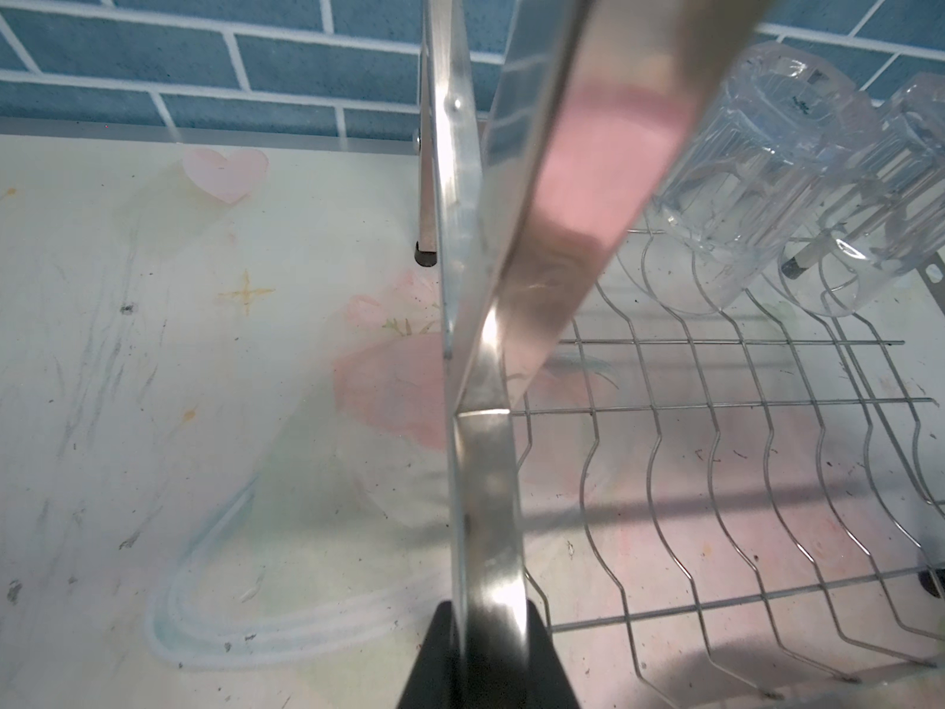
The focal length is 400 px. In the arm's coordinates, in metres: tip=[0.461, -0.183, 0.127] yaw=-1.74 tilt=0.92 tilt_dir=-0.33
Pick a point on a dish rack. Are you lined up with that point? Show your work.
Dish rack: pixel (767, 533)
Spot straight below the gripper: (480, 617)
Error right in the image ≈ 0.201 m
Error up in the image ≈ 0.032 m
Image right, in the arm's axes = (cos(yaw), sin(yaw)) = (cos(-1.74), sin(-1.74)) = (-0.168, -0.986)
Image up, in the arm's axes = (-sin(yaw), cos(yaw)) = (0.986, -0.168)
Move = error right · image right + error up · image up = 0.201 · (-0.168, -0.986) + 0.032 · (0.986, -0.168) = (-0.002, -0.204) m
Goal = tip + move = (0.461, -0.183) + (-0.002, -0.204) = (0.459, -0.387) m
Distance to move = √((-0.002)² + (-0.204)²) = 0.204 m
Lined up (within 0.02 m)? 0.204 ≥ 0.02, so no
